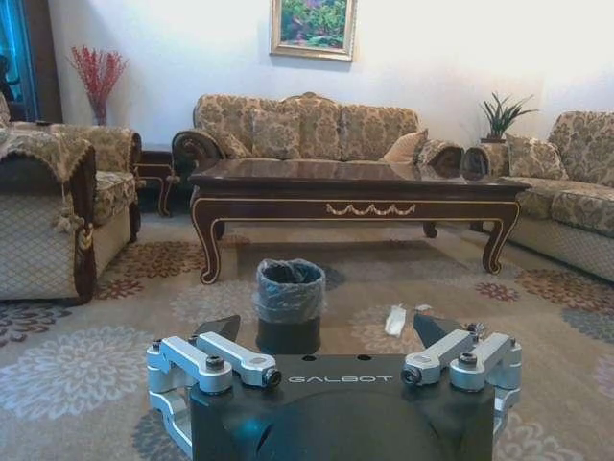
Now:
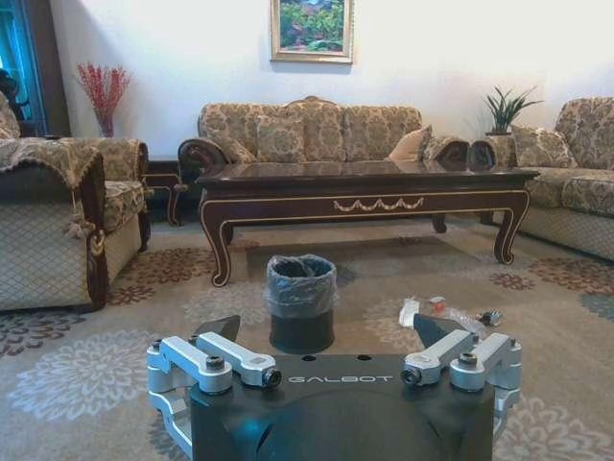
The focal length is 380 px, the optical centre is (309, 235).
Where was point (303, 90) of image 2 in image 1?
[301, 86]
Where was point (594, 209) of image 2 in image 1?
[581, 224]
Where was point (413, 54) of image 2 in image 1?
[414, 55]
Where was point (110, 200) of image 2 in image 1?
[101, 192]
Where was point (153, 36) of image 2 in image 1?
[152, 21]
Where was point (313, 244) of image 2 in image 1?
[303, 243]
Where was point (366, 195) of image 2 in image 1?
[358, 199]
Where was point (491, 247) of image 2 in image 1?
[480, 255]
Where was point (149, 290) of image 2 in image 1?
[136, 285]
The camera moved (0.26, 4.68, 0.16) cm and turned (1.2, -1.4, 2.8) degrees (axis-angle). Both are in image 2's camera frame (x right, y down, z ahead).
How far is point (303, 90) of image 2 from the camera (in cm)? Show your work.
Match in image 1: (301, 86)
Lens distortion: small
With the camera's turn undone = (301, 86) rotated by (-1.2, 1.4, -2.8) degrees = (303, 96)
Parallax in y = 96 - 90 = 6 px, too small to triangulate
Depth ≈ 364.4 cm
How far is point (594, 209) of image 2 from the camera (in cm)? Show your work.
Match in image 1: (581, 224)
Lens distortion: small
With the camera's turn undone = (581, 224) rotated by (-1.2, 1.4, -2.8) degrees = (594, 218)
Parallax in y = 218 - 209 = 9 px, too small to triangulate
Depth ≈ 203.0 cm
